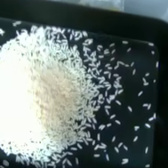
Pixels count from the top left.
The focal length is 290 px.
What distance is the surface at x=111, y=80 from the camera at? 332 mm.
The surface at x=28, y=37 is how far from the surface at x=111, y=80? 111 mm.
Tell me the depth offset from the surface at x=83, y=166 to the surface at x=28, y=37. 46 mm.
